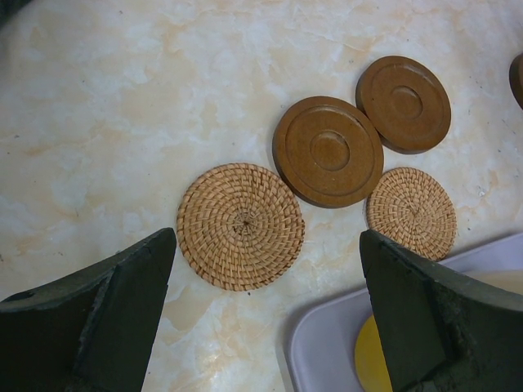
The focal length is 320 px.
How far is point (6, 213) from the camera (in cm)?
23.1
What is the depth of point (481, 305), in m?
0.064
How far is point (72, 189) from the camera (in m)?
0.245
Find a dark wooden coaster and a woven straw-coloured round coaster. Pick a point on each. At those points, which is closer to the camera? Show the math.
Dark wooden coaster: pixel (328, 150), depth ≈ 30.1 cm
Woven straw-coloured round coaster: pixel (240, 230), depth ≈ 26.6 cm
Comparison: 26.6 < 30.1
Closer to the camera: woven straw-coloured round coaster
